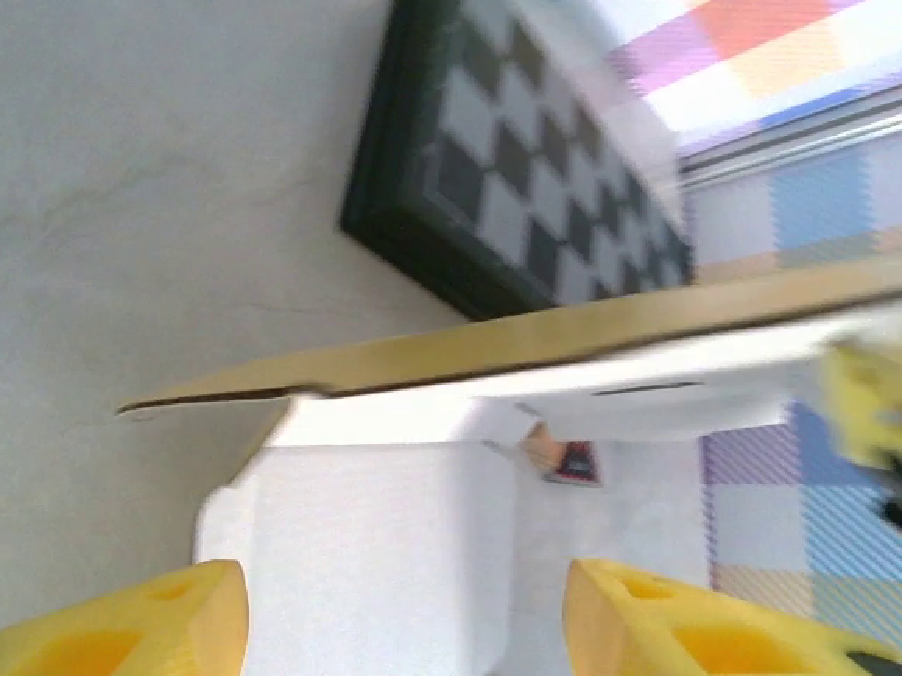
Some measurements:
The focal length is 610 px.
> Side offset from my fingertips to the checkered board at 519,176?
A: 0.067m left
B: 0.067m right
B
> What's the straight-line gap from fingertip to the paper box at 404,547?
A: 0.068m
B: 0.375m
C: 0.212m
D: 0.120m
C
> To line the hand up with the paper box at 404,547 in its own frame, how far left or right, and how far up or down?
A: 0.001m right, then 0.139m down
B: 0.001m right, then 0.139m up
A
